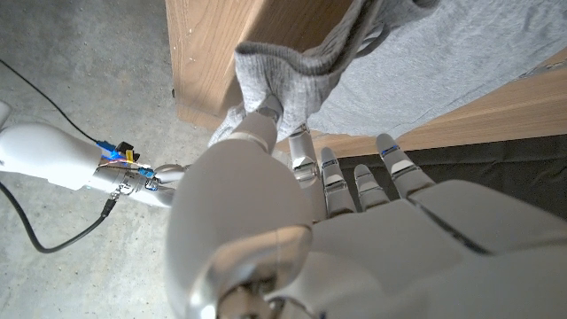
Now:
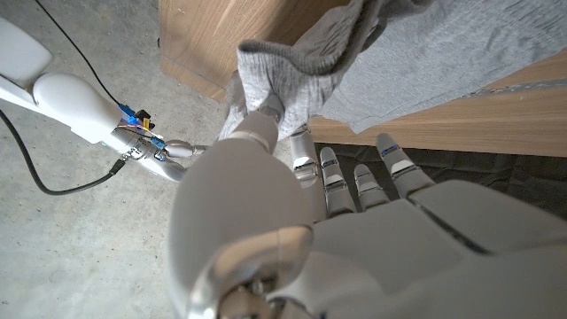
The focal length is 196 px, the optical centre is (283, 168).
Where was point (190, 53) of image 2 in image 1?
[204, 97]
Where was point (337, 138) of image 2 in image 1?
[359, 150]
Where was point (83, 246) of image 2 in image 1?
[119, 303]
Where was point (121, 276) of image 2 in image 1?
out of view
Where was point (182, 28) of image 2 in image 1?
[194, 75]
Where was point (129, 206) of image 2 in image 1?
[159, 255]
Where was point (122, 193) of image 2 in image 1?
[152, 243]
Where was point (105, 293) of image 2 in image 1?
out of view
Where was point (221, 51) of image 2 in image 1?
[233, 89]
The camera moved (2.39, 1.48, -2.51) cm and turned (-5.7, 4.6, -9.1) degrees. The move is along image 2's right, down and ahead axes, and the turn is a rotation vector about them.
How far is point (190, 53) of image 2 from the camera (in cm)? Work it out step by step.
Same point in image 1: (204, 97)
Lens distortion: small, but non-square pixels can throw off triangulation
Depth ~ 55.9 cm
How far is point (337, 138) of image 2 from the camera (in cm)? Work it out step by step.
Same point in image 1: (359, 150)
Lens distortion: small
With the camera's turn undone = (359, 150) rotated by (5.7, -4.6, 9.1) degrees = (346, 142)
Disparity in x = 346 - 337 = 9 px, too small to triangulate
Depth ~ 79.8 cm
